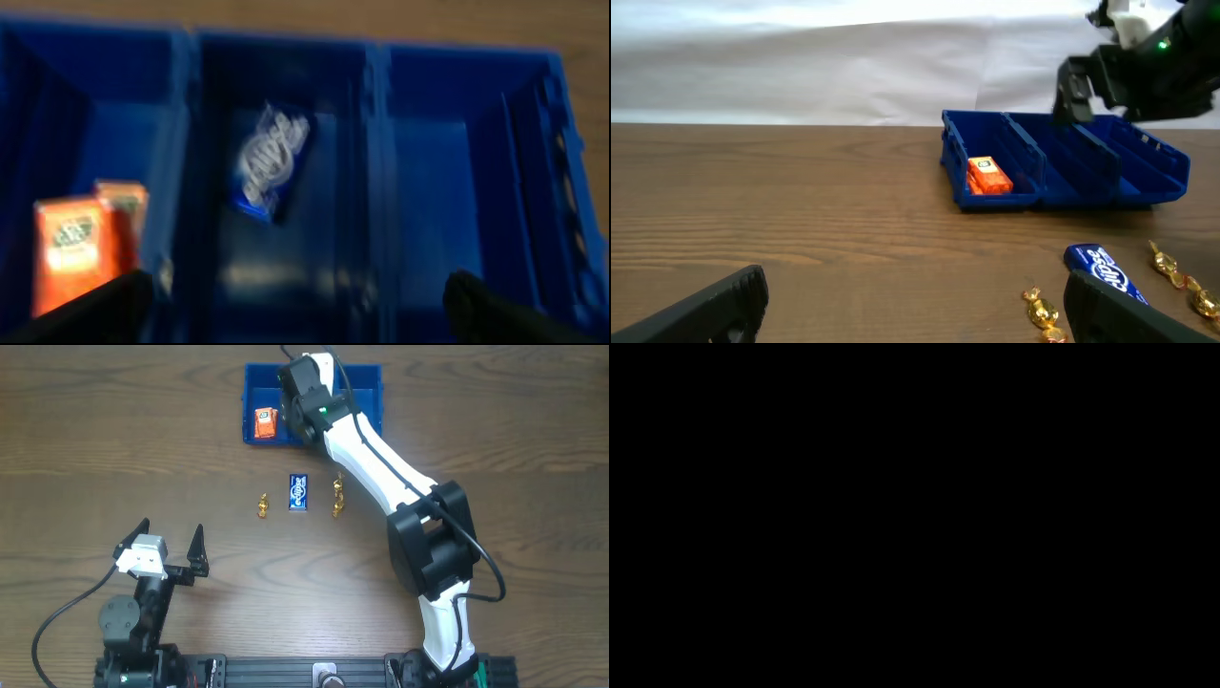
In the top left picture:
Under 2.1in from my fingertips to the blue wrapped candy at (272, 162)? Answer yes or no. no
